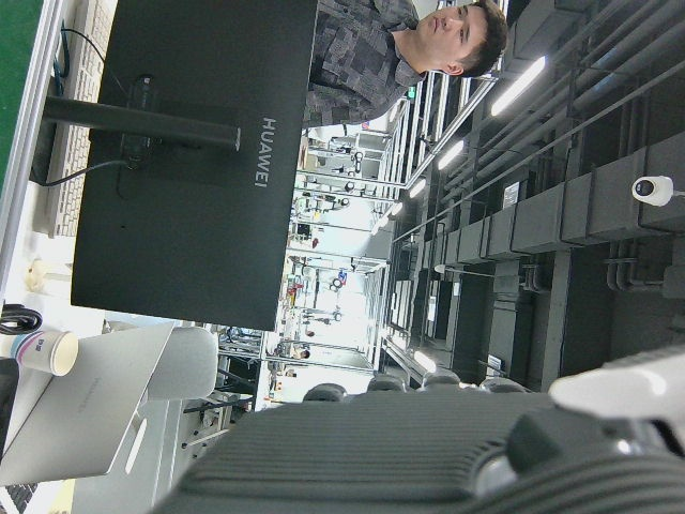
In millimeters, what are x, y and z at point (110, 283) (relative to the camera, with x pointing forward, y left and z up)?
(759, 357, -34)

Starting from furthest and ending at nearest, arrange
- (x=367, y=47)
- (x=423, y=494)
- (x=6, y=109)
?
1. (x=367, y=47)
2. (x=6, y=109)
3. (x=423, y=494)

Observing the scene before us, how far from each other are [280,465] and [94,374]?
0.897m

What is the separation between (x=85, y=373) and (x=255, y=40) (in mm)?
631

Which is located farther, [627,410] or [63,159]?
[63,159]

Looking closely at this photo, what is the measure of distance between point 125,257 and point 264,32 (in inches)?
15.79

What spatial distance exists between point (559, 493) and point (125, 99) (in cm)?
83.5

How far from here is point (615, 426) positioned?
0.079 metres

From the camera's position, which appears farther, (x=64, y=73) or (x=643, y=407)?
(x=64, y=73)

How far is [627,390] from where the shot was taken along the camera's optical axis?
0.086m

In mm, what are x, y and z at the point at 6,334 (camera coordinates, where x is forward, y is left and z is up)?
(718, 490, -107)

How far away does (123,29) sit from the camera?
759mm

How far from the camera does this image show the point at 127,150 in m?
0.743

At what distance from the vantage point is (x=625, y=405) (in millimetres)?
84

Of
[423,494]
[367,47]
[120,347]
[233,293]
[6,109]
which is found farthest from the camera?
[367,47]

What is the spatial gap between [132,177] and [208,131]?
0.495 feet

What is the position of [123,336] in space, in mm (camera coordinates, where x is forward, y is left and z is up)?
(927, 412, -142)

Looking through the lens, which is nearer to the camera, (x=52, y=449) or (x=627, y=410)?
(x=627, y=410)

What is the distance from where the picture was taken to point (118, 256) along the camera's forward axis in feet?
2.478

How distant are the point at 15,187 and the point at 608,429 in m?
0.439

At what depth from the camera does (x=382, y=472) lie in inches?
3.36

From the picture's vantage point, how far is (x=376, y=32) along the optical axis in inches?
51.83

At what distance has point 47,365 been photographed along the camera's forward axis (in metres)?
0.747
